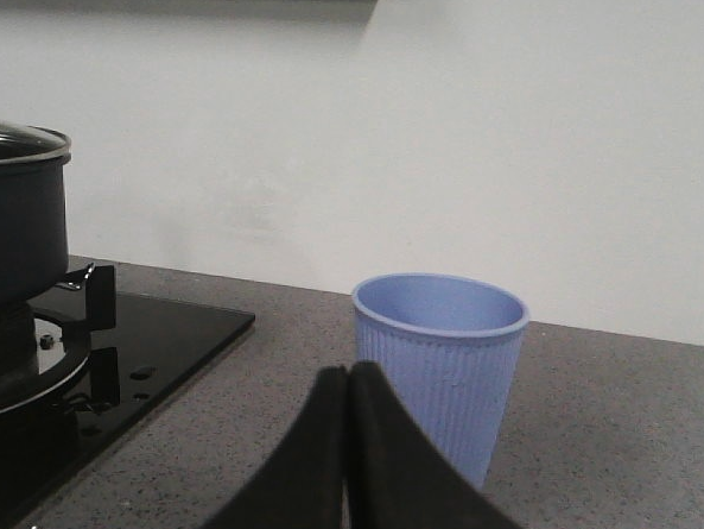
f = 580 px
(1) What distance separates the point at [452, 68] from the camera? Tell me briefly.
Solution: 20.6 inches.
(2) What distance separates the point at [10, 259] from the camera? Tell me briefly.
Solution: 13.5 inches.
(3) What distance separates the ribbed light blue cup at [439, 363] from the camera? Tell me briefly.
Solution: 9.5 inches.
(4) What distance separates the point at [531, 522] from the camera? Tell me briefly.
Solution: 11.4 inches.
(5) What distance separates the point at [30, 108] from the camera? Tell me briefly.
Solution: 25.2 inches.
